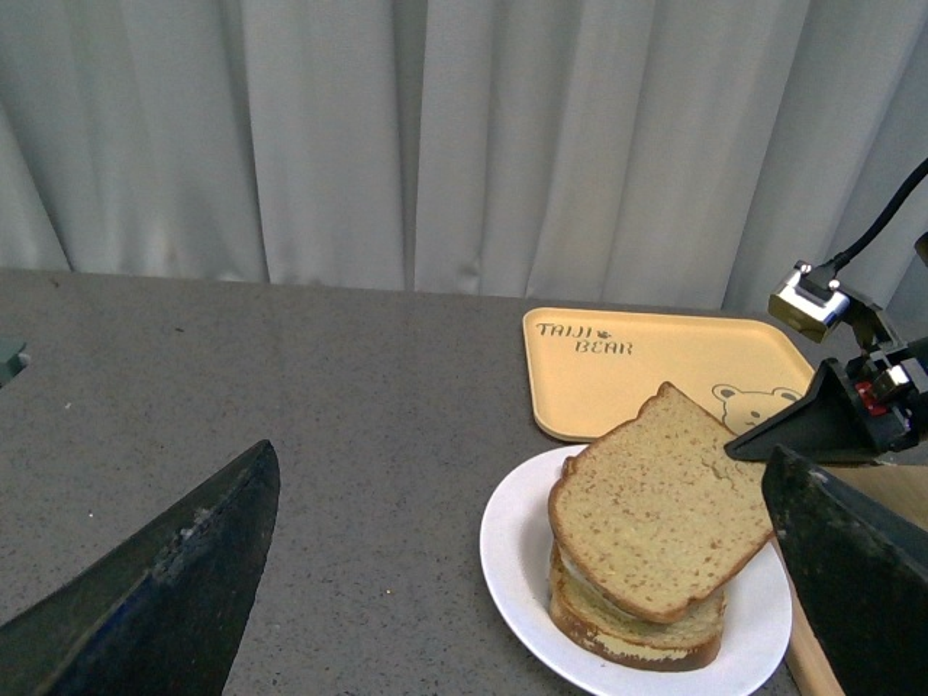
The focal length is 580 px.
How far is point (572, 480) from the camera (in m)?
0.379
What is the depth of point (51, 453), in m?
0.474
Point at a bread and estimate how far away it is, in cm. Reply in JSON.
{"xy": [659, 518], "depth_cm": 35.4}
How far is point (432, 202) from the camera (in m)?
0.666
